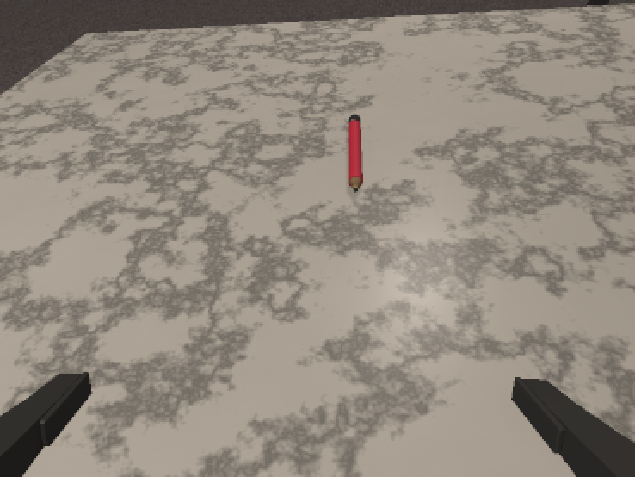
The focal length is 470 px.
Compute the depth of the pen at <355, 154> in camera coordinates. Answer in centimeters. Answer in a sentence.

The pen at <355, 154> lies at roughly 38.2cm from the camera.

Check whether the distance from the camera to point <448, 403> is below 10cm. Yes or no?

no

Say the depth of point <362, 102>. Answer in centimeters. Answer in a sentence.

Looking through the camera, point <362, 102> is about 48.2cm away.

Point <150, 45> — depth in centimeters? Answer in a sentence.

From the viewpoint of this photo, point <150, 45> is 67.3cm away.

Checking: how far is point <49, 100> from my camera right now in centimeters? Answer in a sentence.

The range from the camera to point <49, 100> is 54.0cm.

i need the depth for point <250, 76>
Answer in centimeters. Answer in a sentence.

The camera is separated from point <250, 76> by 55.6cm.

